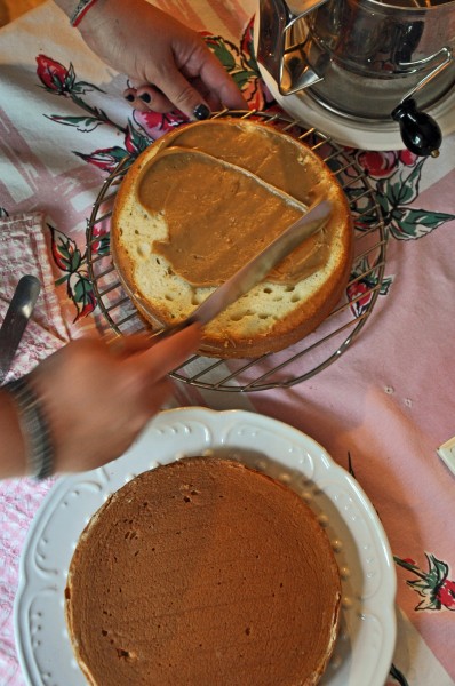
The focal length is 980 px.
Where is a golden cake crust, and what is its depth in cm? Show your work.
Location: (266, 298)
Opposite edges: (143, 152), (319, 321)
Span in the image = √((319 − 143)² + (321 − 152)²) = 244 px
Physical span ≈ 20.3 cm
Depth = focal length × physical span / span in the image = 980 × 20.3 / 244 = 81.5 cm
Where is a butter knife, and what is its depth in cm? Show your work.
Location: (255, 269)
Opposite edges: (154, 340), (330, 205)
Span in the image = √((330 − 154)² + (340 − 205)²) = 222 px
Physical span ≈ 17.7 cm
Depth = focal length × physical span / span in the image = 980 × 17.7 / 222 = 78.1 cm
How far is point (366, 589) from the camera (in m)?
0.77
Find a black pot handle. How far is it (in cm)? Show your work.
Location: (417, 129)
Opposite edges: (400, 103), (436, 157)
Span in the image = √((436 − 400)² + (157 − 103)²) = 65 px
Physical span ≈ 5.4 cm
Depth = focal length × physical span / span in the image = 980 × 5.4 / 65 = 81.4 cm
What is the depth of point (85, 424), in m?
0.68
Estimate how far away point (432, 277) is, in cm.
85.1
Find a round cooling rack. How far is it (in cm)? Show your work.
Location: (309, 345)
Opposite edges: (101, 311), (384, 254)
Span in the image = √((384 − 101)² + (311 − 254)²) = 289 px
Physical span ≈ 25.0 cm
Depth = focal length × physical span / span in the image = 980 × 25.0 / 289 = 84.8 cm
